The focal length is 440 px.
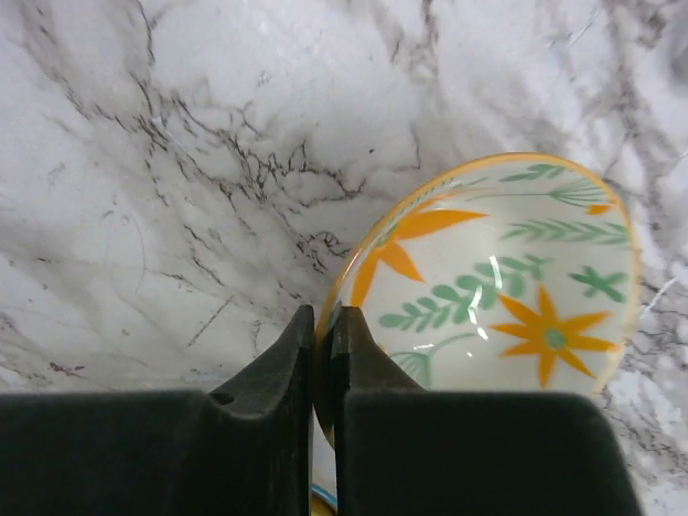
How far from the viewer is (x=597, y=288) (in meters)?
0.174

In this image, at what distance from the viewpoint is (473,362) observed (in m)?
0.182

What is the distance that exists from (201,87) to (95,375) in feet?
0.443

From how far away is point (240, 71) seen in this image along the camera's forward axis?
15.9cm

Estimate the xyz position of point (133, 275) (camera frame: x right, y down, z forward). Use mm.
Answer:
(-88, 7, 181)

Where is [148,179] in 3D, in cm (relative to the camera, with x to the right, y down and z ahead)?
(-7.6, -3.1, 16.9)

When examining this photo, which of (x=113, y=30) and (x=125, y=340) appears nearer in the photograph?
(x=113, y=30)

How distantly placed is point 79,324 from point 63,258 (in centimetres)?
3.0

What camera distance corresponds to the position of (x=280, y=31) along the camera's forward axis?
0.156 m

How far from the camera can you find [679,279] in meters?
0.208

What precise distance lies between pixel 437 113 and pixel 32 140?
0.153m

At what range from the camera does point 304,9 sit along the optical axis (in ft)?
0.506

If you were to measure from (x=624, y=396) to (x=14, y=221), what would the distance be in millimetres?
299

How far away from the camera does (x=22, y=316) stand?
0.183 meters

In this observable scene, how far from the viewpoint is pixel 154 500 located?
30 mm

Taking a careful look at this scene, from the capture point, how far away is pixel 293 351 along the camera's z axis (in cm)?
10.0

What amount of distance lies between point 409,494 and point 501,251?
161mm

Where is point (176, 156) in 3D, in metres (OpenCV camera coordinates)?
(-0.064, -0.039, 0.167)

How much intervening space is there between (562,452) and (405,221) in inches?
5.37

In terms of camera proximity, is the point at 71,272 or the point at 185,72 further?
the point at 71,272

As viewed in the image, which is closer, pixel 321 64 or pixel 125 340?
pixel 321 64
